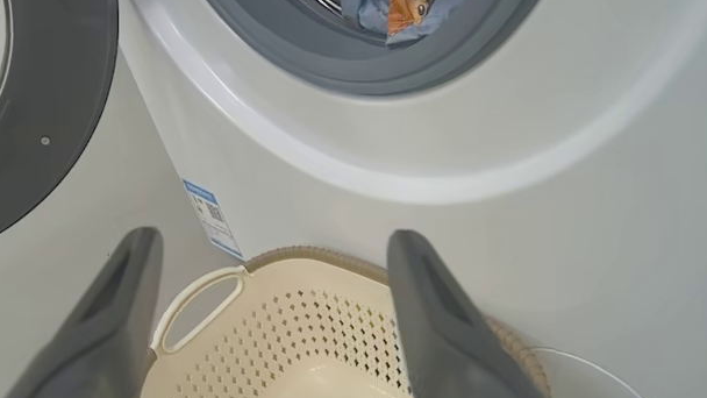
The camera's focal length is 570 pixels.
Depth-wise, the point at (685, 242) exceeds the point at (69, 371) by 246 mm.
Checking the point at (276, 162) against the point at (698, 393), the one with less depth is the point at (698, 393).
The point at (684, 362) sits 368 mm from the camera.
